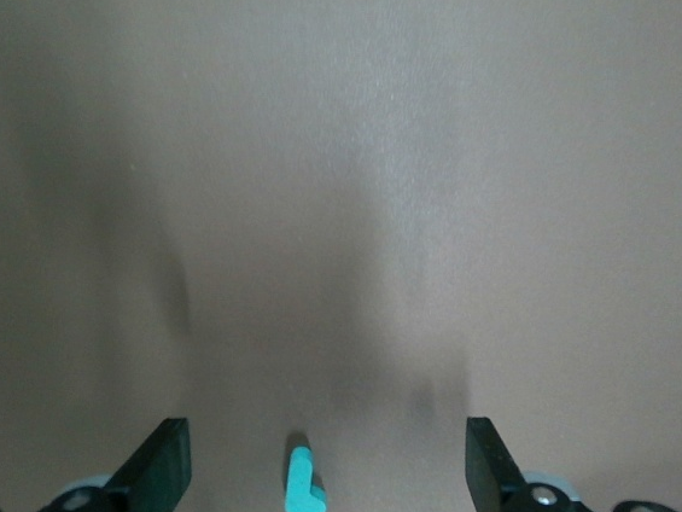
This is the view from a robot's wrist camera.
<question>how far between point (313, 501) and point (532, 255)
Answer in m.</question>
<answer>About 0.130 meters apart.</answer>
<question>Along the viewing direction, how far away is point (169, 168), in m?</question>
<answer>The camera is 0.174 meters from point (169, 168).</answer>
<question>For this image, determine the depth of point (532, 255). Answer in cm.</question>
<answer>18.4 centimeters, roughly.</answer>
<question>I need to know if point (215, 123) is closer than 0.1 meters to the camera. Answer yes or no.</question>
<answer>no</answer>
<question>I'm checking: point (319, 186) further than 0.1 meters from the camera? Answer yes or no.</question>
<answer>yes</answer>
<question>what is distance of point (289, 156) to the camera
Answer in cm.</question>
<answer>17.5 centimeters, roughly.</answer>
